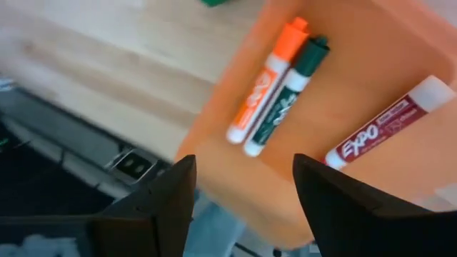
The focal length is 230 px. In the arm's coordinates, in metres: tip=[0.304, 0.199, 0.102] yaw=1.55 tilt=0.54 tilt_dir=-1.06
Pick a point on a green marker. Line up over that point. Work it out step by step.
Green marker: pixel (297, 78)
Where the gripper would land: (295, 90)
Error right in the image ≈ 0.000 m
Error up in the image ≈ 0.009 m
Image right, in the arm's axes = (cos(yaw), sin(yaw)) = (cos(1.55), sin(1.55)) = (0.021, 1.000)
Image up, in the arm's axes = (-sin(yaw), cos(yaw)) = (-1.000, 0.021)
Move = error right × image right + error up × image up = 0.000 × (0.021, 1.000) + 0.009 × (-1.000, 0.021) = (-0.009, 0.000) m
Target = tip + move = (0.304, 0.199) + (-0.009, 0.000) = (0.295, 0.199) m
Distance to move = √((-0.009)² + 0.000²) = 0.009 m
Already lined up (within 0.02 m)? 0.009 < 0.02, so yes
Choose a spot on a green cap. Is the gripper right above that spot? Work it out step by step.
Green cap: pixel (316, 50)
Where the gripper would land: (295, 90)
Error right in the image ≈ 0.008 m
Error up in the image ≈ 0.030 m
Image right, in the arm's axes = (cos(yaw), sin(yaw)) = (cos(1.55), sin(1.55)) = (0.021, 1.000)
Image up, in the arm's axes = (-sin(yaw), cos(yaw)) = (-1.000, 0.021)
Move = error right × image right + error up × image up = 0.008 × (0.021, 1.000) + 0.030 × (-1.000, 0.021) = (-0.030, 0.009) m
Target = tip + move = (0.304, 0.199) + (-0.030, 0.009) = (0.274, 0.208) m
Distance to move = √((-0.030)² + 0.009²) = 0.031 m
Lined up (within 0.02 m)? 0.031 ≥ 0.02, so no
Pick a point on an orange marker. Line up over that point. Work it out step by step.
Orange marker: pixel (294, 34)
Where the gripper would land: (295, 90)
Error right in the image ≈ -0.009 m
Error up in the image ≈ 0.038 m
Image right, in the arm's axes = (cos(yaw), sin(yaw)) = (cos(1.55), sin(1.55)) = (0.021, 1.000)
Image up, in the arm's axes = (-sin(yaw), cos(yaw)) = (-1.000, 0.021)
Move = error right × image right + error up × image up = -0.009 × (0.021, 1.000) + 0.038 × (-1.000, 0.021) = (-0.038, -0.008) m
Target = tip + move = (0.304, 0.199) + (-0.038, -0.008) = (0.266, 0.191) m
Distance to move = √((-0.038)² + (-0.008)²) = 0.039 m
Already lined up (within 0.02 m)? 0.039 ≥ 0.02, so no
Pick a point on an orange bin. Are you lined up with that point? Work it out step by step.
Orange bin: pixel (393, 41)
Where the gripper would land: (295, 90)
Error right in the image ≈ 0.051 m
Error up in the image ≈ 0.038 m
Image right, in the arm's axes = (cos(yaw), sin(yaw)) = (cos(1.55), sin(1.55)) = (0.021, 1.000)
Image up, in the arm's axes = (-sin(yaw), cos(yaw)) = (-1.000, 0.021)
Move = error right × image right + error up × image up = 0.051 × (0.021, 1.000) + 0.038 × (-1.000, 0.021) = (-0.037, 0.052) m
Target = tip + move = (0.304, 0.199) + (-0.037, 0.052) = (0.267, 0.251) m
Distance to move = √((-0.037)² + 0.052²) = 0.064 m
Lined up (within 0.02 m)? 0.064 ≥ 0.02, so no
